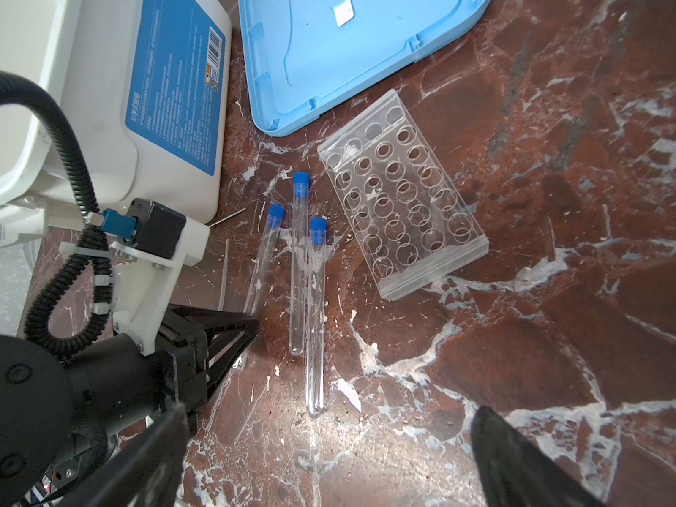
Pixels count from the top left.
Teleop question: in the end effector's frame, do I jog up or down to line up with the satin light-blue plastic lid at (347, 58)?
The gripper should go up.

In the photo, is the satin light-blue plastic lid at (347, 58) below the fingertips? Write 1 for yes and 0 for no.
0.

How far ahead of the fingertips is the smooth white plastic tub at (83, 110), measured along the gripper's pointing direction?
17.7 centimeters ahead.

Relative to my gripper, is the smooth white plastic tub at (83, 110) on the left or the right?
Looks like left.

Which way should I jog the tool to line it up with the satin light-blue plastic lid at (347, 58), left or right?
Right, as far as I can tell.

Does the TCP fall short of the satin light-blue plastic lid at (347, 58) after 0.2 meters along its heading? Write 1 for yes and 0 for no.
1

